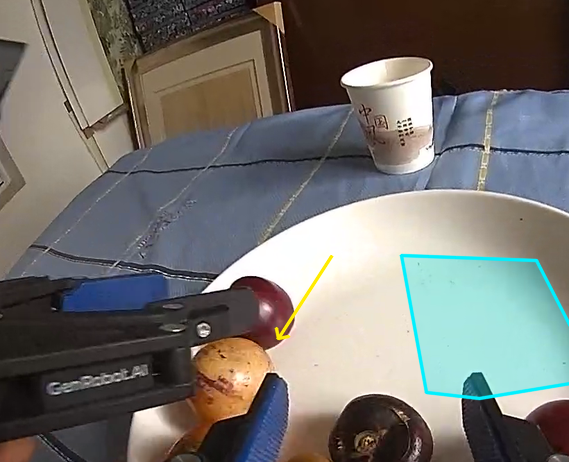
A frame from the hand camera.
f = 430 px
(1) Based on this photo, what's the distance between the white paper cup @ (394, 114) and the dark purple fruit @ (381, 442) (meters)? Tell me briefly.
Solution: Around 0.241 m.
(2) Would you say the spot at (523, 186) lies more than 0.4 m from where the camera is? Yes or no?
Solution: no
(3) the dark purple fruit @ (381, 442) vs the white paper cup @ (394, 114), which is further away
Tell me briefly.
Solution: The white paper cup.
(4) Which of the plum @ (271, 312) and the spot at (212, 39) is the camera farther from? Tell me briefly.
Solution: The spot at (212, 39).
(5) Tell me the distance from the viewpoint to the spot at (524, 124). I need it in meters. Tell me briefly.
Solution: It's 0.332 m away.
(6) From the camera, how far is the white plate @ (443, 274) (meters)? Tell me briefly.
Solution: Depth: 0.226 m.
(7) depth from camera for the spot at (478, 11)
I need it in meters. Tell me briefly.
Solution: About 0.902 m.
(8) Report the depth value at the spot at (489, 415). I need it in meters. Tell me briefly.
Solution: 0.083 m, roughly.
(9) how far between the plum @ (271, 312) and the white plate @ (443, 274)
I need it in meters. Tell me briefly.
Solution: My estimate is 0.098 m.
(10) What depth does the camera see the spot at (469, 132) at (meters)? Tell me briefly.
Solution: About 0.346 m.
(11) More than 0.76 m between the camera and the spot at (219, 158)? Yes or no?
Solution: no
